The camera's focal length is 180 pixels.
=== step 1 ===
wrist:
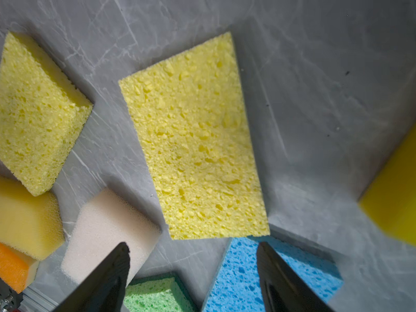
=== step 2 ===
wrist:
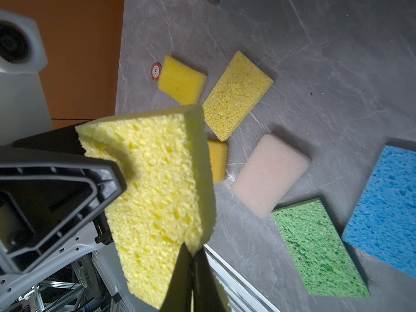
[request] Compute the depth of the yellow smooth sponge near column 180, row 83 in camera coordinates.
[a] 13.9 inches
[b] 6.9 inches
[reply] a
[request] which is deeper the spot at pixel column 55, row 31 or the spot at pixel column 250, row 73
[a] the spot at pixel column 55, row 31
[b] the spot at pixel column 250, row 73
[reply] a
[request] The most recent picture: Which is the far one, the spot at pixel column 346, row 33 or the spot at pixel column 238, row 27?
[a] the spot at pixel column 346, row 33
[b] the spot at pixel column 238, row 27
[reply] b
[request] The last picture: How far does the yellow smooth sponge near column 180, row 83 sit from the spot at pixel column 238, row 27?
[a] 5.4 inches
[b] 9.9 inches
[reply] a
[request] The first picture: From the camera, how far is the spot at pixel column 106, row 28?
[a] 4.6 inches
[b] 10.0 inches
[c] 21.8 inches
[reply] a
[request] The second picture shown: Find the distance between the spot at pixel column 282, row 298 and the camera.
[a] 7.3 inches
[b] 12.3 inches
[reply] b
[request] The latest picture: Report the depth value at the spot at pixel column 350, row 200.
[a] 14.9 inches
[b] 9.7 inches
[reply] b
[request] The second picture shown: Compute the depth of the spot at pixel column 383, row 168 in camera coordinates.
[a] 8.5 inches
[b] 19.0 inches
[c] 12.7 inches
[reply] a
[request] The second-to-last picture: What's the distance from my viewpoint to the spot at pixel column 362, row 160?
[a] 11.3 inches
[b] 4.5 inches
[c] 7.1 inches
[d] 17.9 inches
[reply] b
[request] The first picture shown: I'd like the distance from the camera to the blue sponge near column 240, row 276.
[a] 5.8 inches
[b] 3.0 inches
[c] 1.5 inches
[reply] a
